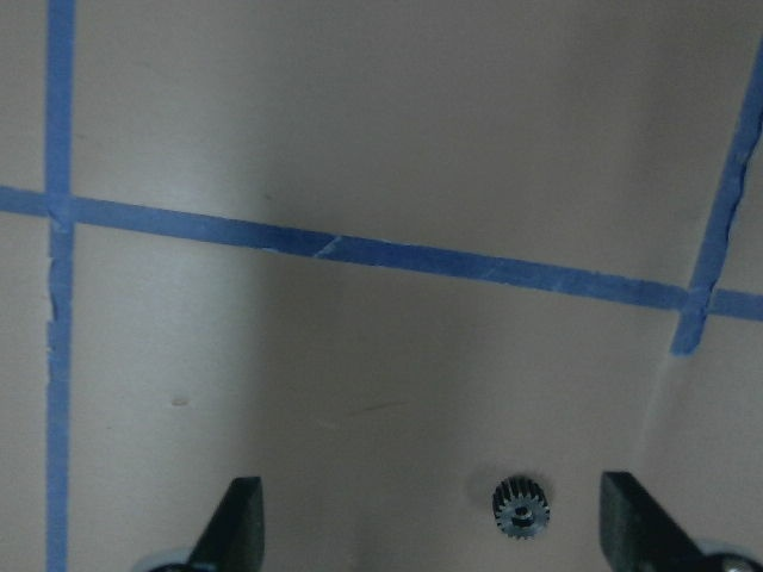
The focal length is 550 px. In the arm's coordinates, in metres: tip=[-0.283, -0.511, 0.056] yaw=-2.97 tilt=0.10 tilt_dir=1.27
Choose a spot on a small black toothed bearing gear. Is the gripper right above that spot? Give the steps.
Small black toothed bearing gear: at (520, 505)
Spot straight below the gripper: (424, 401)
Error right in the image: about 0.037 m
Error up in the image: about -0.040 m
Image right, in the arm's axes = (cos(yaw), sin(yaw)) = (cos(-2.97), sin(-2.97)) = (-0.985, -0.171)
Image up, in the arm's axes = (-sin(yaw), cos(yaw)) = (0.171, -0.985)
Move = error right * image right + error up * image up = 0.037 * (-0.985, -0.171) + (-0.040) * (0.171, -0.985) = (-0.043, 0.033) m
Target = tip + move = (-0.283, -0.511) + (-0.043, 0.033) = (-0.326, -0.478) m
Length of the move = sqrt((-0.043)^2 + 0.033^2) = 0.054 m
Lined up (within 0.02 m)? 0.054 >= 0.02, so no
